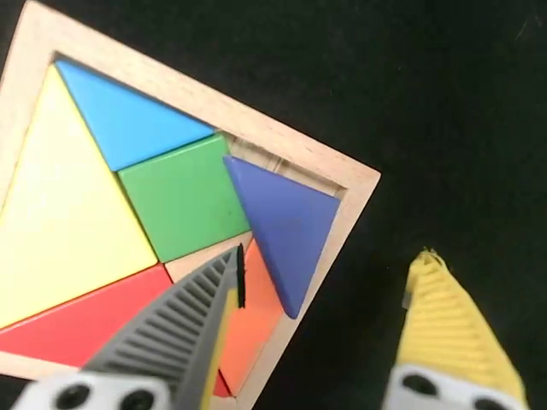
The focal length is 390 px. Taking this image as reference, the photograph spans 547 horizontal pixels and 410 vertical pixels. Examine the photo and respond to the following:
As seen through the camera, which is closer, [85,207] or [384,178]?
[85,207]

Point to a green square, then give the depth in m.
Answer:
[180,196], 0.128 m

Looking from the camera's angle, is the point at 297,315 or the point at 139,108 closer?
the point at 139,108

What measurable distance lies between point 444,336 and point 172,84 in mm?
99

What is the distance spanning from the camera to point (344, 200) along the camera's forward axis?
0.140m

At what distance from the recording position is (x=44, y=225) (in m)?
0.123

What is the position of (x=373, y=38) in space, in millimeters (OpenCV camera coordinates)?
(36, -53, 129)

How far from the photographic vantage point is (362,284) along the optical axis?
0.159 metres

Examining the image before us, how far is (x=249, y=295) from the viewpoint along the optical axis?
14.6 centimetres

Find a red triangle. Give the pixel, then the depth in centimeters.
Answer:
(78,320), 13.5 centimeters

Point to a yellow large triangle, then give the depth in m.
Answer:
(60, 206), 0.122 m

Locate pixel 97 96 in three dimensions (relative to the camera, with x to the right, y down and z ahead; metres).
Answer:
(-0.048, -0.030, 0.114)

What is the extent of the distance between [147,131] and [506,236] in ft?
0.494

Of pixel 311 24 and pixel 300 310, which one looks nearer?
pixel 311 24

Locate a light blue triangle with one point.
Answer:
(129, 120)

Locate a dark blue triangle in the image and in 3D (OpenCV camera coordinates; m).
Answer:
[286, 225], at (0.008, 0.009, 0.139)

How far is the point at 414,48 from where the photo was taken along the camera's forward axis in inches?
5.21

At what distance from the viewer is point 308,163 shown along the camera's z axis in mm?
132

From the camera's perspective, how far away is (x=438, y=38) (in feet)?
0.435

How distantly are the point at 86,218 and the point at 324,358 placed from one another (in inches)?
4.40

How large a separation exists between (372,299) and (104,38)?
13.5cm

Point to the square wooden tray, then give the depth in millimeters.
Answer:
(359, 183), 138 millimeters

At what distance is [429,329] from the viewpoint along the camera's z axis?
92 millimetres
